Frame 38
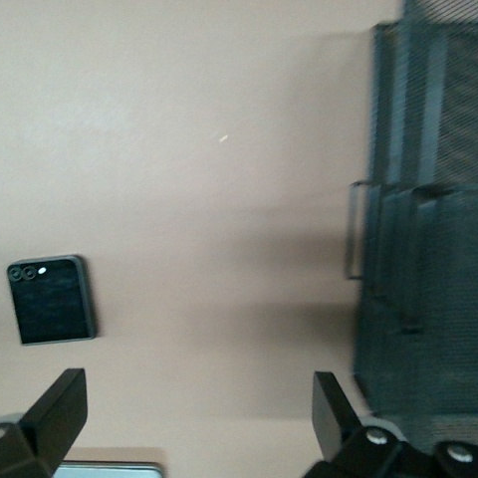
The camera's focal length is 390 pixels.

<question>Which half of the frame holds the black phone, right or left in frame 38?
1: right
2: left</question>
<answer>2</answer>
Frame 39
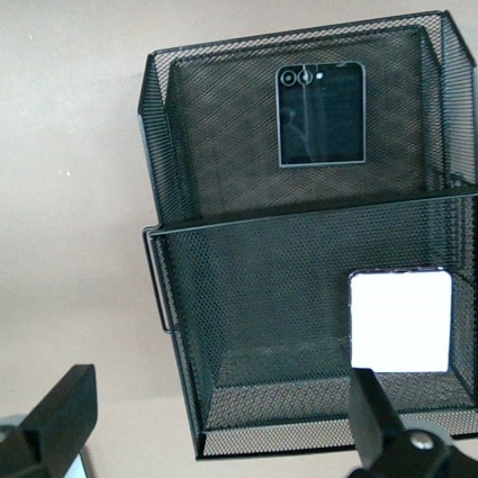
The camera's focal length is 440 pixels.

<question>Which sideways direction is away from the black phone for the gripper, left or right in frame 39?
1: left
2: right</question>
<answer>1</answer>
